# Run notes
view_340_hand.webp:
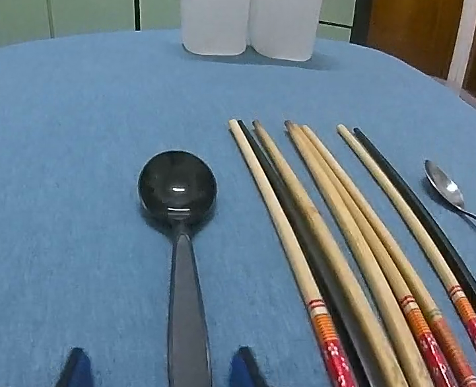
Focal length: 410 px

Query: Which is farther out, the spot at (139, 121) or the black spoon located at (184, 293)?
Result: the spot at (139, 121)
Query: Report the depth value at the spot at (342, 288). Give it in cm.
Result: 15.3cm
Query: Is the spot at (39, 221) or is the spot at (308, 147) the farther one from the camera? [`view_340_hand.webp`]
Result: the spot at (308, 147)
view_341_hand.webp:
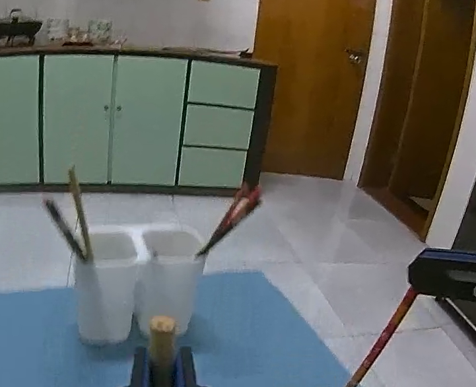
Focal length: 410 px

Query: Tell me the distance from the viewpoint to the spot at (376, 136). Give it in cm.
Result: 298.8cm
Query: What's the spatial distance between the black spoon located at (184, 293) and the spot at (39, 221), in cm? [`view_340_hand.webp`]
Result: 8.4cm
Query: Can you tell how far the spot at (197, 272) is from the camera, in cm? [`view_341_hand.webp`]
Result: 45.7cm
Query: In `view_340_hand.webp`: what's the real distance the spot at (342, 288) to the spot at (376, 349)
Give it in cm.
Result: 3.0cm
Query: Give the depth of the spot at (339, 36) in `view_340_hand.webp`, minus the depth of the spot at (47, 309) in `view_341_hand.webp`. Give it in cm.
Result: 156.5cm
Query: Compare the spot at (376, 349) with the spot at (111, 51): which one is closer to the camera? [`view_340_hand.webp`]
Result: the spot at (376, 349)
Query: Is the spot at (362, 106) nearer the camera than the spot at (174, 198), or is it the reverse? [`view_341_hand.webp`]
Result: the spot at (174, 198)
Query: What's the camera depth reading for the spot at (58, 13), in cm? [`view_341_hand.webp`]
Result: 215.5cm
